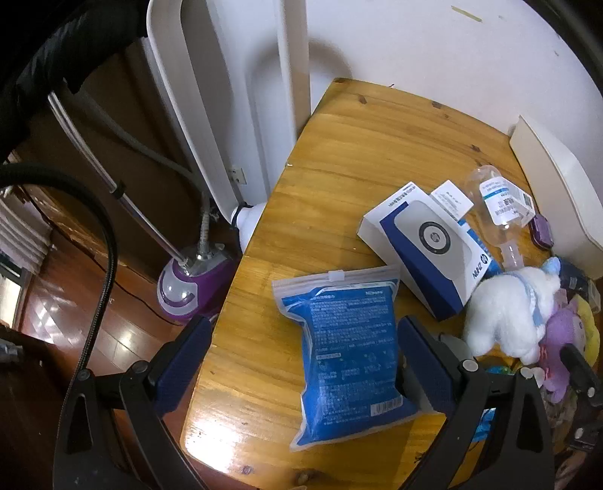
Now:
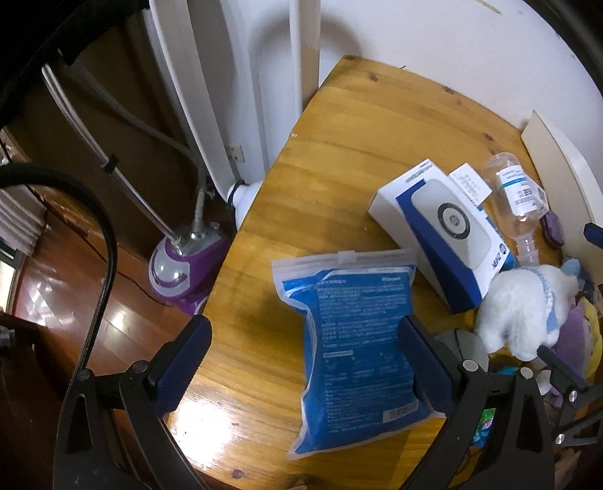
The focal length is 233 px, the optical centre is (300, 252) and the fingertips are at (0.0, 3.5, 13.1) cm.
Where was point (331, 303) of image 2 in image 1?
[322, 314]
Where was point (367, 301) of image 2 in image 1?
[353, 312]
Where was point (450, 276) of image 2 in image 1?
[431, 287]
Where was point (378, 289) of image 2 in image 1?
[362, 302]
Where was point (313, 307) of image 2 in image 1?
[308, 319]
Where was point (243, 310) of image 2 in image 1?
[249, 324]
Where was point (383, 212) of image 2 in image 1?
[369, 234]
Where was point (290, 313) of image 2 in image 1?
[289, 325]
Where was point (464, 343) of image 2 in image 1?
[453, 346]
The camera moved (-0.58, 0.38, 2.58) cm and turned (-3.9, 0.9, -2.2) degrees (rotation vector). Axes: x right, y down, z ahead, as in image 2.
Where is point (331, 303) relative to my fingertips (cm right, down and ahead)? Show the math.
Same point in image 1: (322, 314)
Lens distortion: small
With the camera's turn undone = (322, 314) rotated by (3.9, -0.9, 2.2) degrees = (316, 298)
Shift in x = 316 - 331 = -15 px
Pixels from centre = 316 - 300 = 16 px
Depth = (focal length · move right - pixels from centre · move ahead) / shift = (233 · (-0.58) - 16 · 2.58) / (-15) = (-135.14 - 41.28) / (-15) = -176.42 / (-15) = 11.8 cm
Right of the camera = (x - centre x) · depth / focal length = (331 - 300) · 11.8 / 233 = 1.6 cm
Down from the camera = (y - centre y) · depth / focal length = (303 - 252) · 11.8 / 233 = 2.6 cm
Offset = (right, down, depth) - fingertips = (1.6, 2.6, 11.8) - (0.0, 3.5, 13.1) = (1.6, -0.9, -1.3) cm
If I closed now, would that point be between the fingertips? maybe
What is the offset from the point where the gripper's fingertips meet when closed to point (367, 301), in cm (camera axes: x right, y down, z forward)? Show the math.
Same point in image 1: (353, 312)
Lens distortion: small
With the camera's turn undone = (353, 312) rotated by (3.9, -0.9, 2.2) degrees = (346, 297)
Shift in x = 346 - 367 = -21 px
Pixels from centre = 346 - 300 = 46 px
Depth = (focal length · move right - pixels from centre · move ahead) / shift = (233 · (-0.58) - 46 · 2.58) / (-21) = (-135.14 - 118.68) / (-21) = -253.82 / (-21) = 12.1 cm
Right of the camera ≈ 3.6 cm
Down from the camera ≈ 2.7 cm
Offset = (right, down, depth) - fingertips = (3.6, 2.7, 12.1) - (0.0, 3.5, 13.1) = (3.6, -0.8, -1.0) cm
If I closed now, would that point be between the fingertips? maybe
